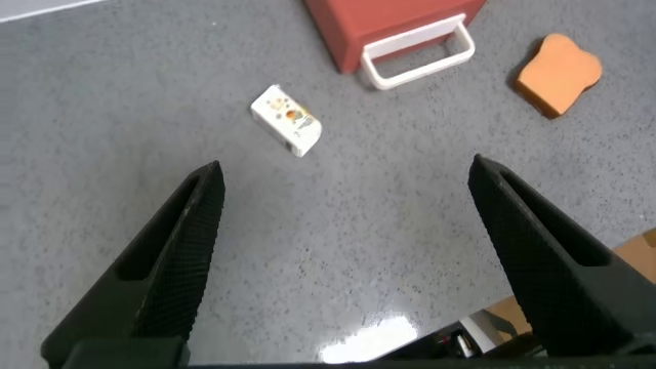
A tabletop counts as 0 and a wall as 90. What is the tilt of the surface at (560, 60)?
around 1 degree
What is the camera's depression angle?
around 74 degrees
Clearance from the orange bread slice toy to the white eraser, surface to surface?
around 286 millimeters
